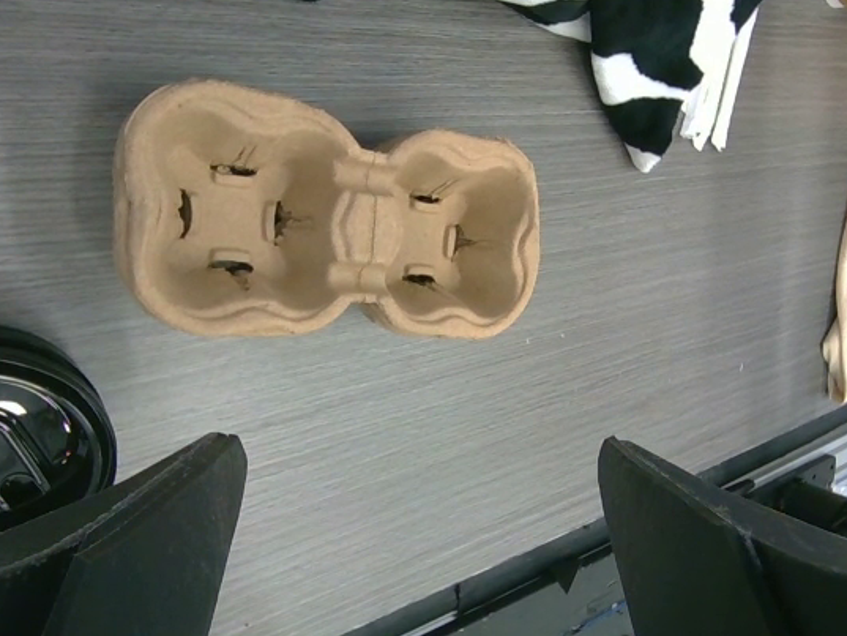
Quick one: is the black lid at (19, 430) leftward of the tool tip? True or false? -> True
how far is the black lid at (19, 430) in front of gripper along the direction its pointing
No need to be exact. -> 6 centimetres
